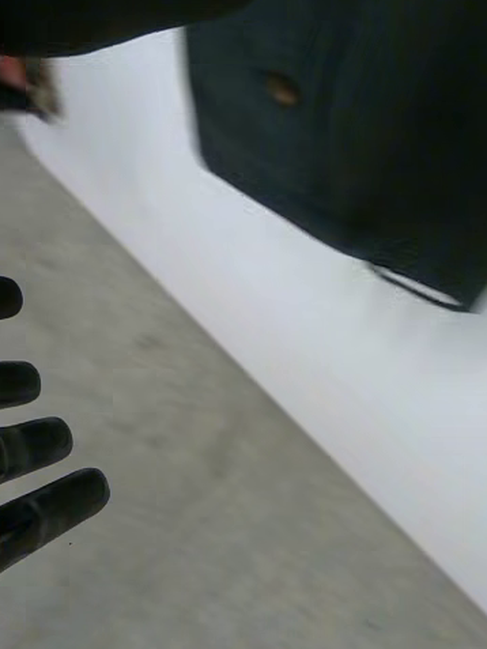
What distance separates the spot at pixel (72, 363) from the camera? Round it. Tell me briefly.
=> Looks like 71 cm.
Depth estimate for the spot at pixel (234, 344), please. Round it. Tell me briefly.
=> Somewhere near 69 cm.
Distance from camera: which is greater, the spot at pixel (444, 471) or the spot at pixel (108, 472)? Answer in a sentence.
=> The spot at pixel (108, 472) is the farther one.
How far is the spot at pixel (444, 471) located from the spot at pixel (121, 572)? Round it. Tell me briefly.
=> approx 36 cm
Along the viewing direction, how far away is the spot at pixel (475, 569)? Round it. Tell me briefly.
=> About 56 cm from the camera.
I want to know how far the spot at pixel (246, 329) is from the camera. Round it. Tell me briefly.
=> Roughly 63 cm.
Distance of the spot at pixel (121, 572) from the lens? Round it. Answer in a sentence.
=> Its depth is about 60 cm.
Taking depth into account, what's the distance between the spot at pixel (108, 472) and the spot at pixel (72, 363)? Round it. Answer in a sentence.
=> I'd say 15 cm.
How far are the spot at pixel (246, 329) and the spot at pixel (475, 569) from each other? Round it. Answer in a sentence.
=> The distance is about 34 cm.
